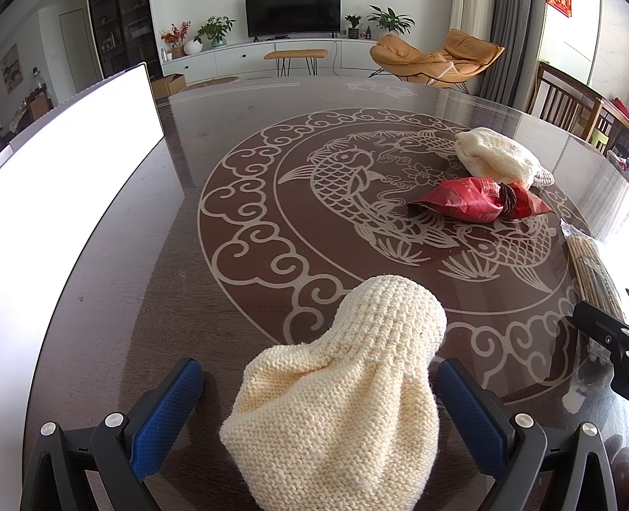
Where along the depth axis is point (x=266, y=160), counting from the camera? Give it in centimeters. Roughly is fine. 22 centimeters
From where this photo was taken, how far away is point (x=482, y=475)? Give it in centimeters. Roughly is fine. 7 centimeters
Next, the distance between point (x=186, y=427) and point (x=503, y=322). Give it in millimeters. 165 millimeters
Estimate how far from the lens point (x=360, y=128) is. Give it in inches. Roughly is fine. 10 inches
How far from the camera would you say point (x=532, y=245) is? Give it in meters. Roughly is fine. 0.16 meters
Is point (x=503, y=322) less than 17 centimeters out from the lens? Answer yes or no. yes
